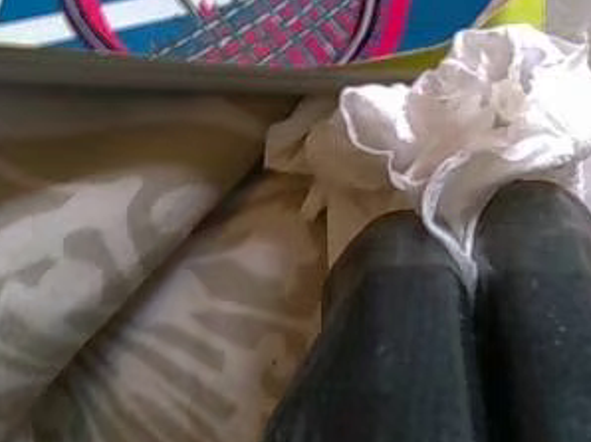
Prompt: How far is the spot at pixel (x=528, y=48) from the crumpled white tissue located at (x=482, y=117)? Roughly is fine. Say it as you would aloud.
Response: one centimetre

Prompt: Quick one: depth of the crumpled white tissue located at (x=482, y=117)? Roughly is fine. Say it as you would aloud.
Response: nine centimetres

Prompt: Estimate the camera's range to the spot at pixel (x=552, y=187). Roughly is fine. Say it as you would aloud.
Response: nine centimetres

Prompt: does the camera sit more than 5.6 centimetres from the spot at pixel (x=528, y=48)
Response: yep

Prompt: How much distance separates the camera from the spot at pixel (x=238, y=157)? Roughly is fine. Say it as you would aloud.
Response: eleven centimetres

